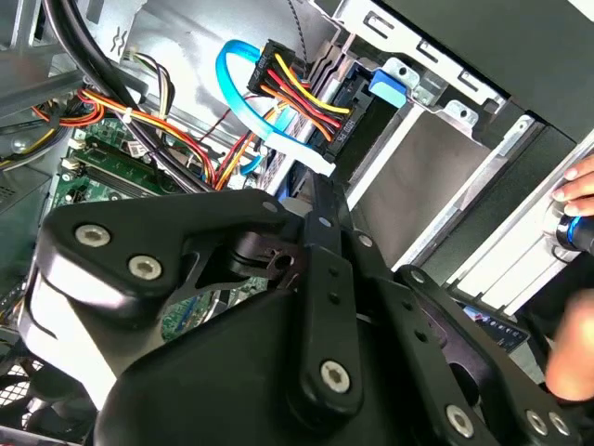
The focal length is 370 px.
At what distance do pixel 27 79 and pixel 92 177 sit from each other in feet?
0.392

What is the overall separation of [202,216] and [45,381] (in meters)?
0.325

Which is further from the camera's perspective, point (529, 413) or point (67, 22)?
point (67, 22)

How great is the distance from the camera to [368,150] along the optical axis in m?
0.181

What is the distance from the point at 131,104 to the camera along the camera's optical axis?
0.222 m

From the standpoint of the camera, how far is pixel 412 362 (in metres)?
0.075

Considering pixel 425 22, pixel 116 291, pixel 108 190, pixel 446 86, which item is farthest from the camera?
pixel 108 190

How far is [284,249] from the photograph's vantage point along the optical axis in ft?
0.365

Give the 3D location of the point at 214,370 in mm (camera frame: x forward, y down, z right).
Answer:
(65, 26, -14)

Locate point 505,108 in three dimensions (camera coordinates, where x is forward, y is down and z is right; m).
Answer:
(0.157, -0.049, 0.090)

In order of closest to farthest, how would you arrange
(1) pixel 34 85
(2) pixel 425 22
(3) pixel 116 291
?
(3) pixel 116 291 → (2) pixel 425 22 → (1) pixel 34 85

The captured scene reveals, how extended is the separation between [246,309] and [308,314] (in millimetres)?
14

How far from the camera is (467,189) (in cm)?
17.7

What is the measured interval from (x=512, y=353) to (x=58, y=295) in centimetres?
54.2

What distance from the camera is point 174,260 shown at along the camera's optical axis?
77mm

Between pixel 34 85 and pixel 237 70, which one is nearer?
pixel 34 85

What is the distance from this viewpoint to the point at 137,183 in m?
0.300

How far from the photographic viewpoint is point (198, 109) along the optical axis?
319 millimetres

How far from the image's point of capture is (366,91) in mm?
168

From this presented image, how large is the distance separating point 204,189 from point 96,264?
204 mm

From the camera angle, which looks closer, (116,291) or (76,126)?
(116,291)

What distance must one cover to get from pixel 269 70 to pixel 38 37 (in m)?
0.141

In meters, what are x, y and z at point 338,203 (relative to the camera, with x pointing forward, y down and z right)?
(0.143, -0.007, 0.016)
